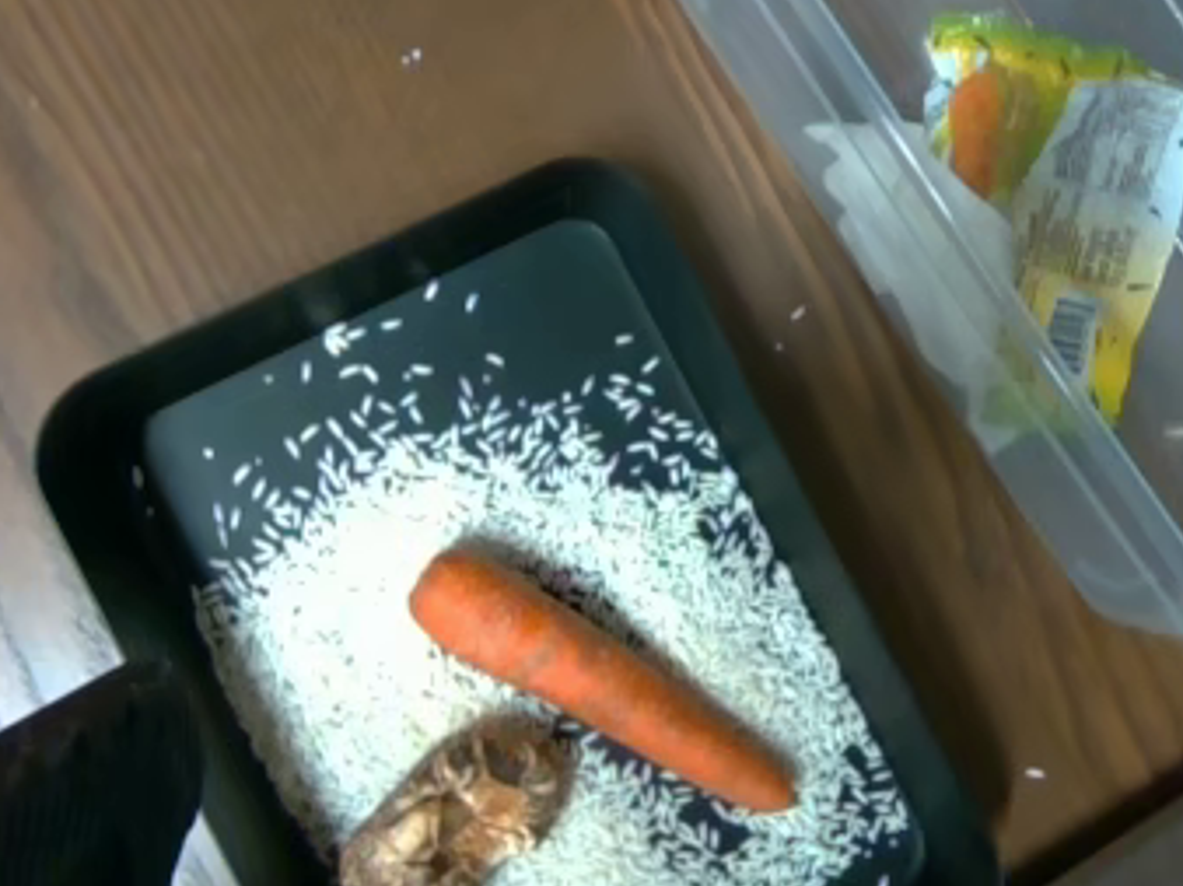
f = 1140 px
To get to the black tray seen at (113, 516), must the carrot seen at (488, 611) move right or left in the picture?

left

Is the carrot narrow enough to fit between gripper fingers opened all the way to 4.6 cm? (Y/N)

Y

